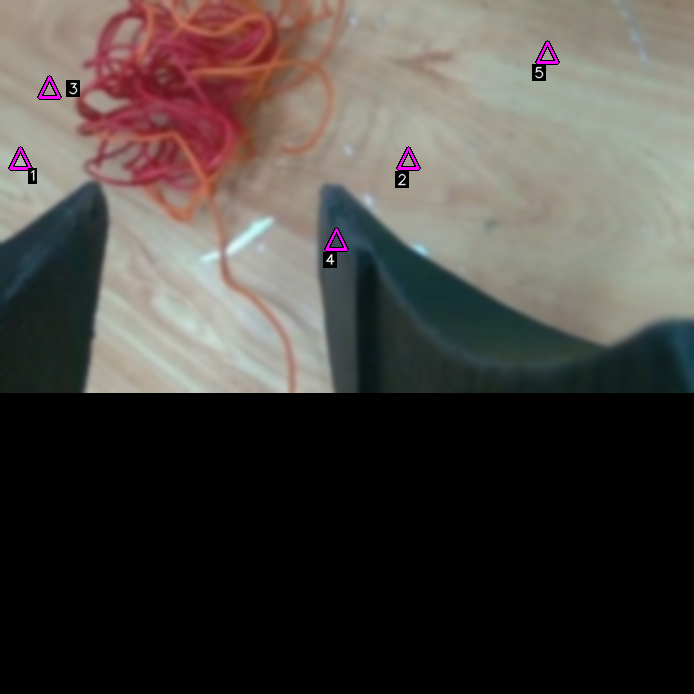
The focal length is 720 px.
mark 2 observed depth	269 millimeters
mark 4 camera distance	120 millimeters
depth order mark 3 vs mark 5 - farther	Mark 3
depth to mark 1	334 millimeters
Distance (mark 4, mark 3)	270 millimeters
